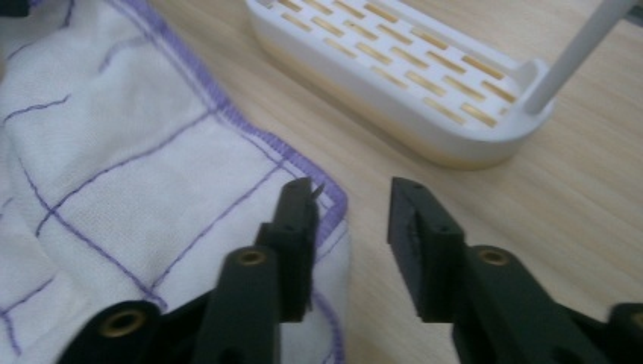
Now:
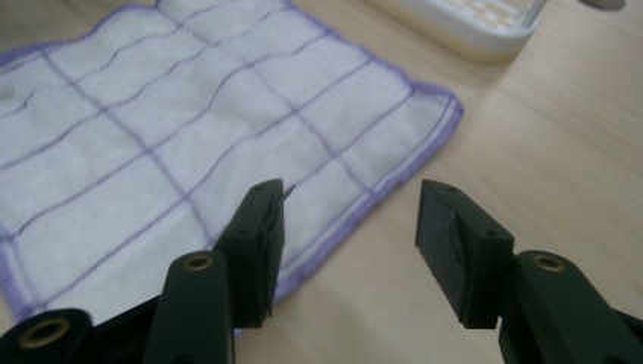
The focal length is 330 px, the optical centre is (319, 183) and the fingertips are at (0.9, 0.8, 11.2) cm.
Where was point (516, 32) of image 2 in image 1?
[503, 136]
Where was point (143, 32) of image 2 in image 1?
out of view
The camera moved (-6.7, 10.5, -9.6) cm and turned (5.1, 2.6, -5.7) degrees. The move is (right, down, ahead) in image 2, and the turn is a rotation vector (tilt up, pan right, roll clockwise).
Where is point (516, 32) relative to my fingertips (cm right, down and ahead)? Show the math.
In image 1: (503, 136)
Lens distortion: small
With the camera's turn undone = (503, 136) rotated by (-5.1, -2.6, 5.7) degrees = (485, 184)
Shift in y = 184 - 32 = 152 px
Pixels from centre = 184 - 183 = 1 px
Depth = (focal length * move down - pixels from centre * move ahead) / shift = (330 * 10.5 - 1 * (-9.6)) / 152 = (3465 - (-9.6)) / 152 = 3474.6 / 152 = 22.9 cm
Right of the camera = (x - centre x) * depth / focal length = (516 - 319) * 22.9 / 330 = 13.7 cm
Down from the camera = (y - centre y) * depth / focal length = (32 - 183) * 22.9 / 330 = -10.5 cm
Offset = (right, down, depth) - fingertips = (13.7, -10.5, 22.9) - (0.9, 0.8, 11.2) = (12.8, -11.3, 11.7) cm
Would closing now pinch that exact spot? no
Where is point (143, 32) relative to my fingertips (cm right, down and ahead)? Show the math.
In image 1: out of view, so can't triangulate
Depth by eye: about 25.6 cm
Right of the camera: about -13.8 cm
Down from the camera: about -11.8 cm
Offset = (right, down, depth) - fingertips = (-13.8, -11.8, 25.6) - (0.9, 0.8, 11.2) = (-14.7, -12.6, 14.4) cm
Would closing now pinch that exact spot? no
